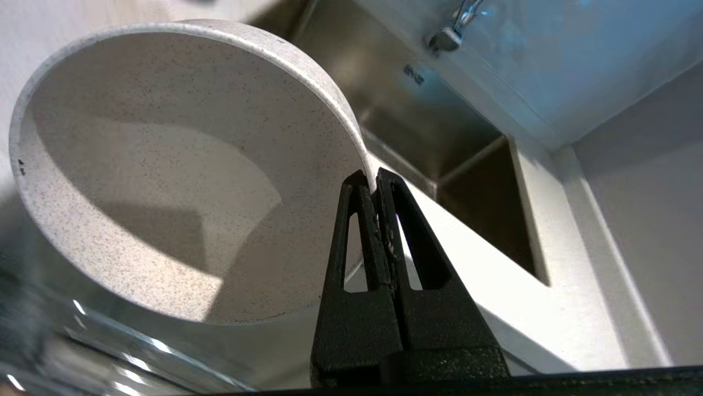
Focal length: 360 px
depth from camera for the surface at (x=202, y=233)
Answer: About 18.6 centimeters.
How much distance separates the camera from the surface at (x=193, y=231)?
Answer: About 18.4 centimeters.
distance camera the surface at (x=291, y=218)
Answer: About 18.8 centimeters.
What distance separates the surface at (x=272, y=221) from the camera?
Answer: About 19.2 centimeters.
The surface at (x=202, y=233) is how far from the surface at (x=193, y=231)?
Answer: About 0.5 centimeters.
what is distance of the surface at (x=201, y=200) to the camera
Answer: About 18.4 centimeters.
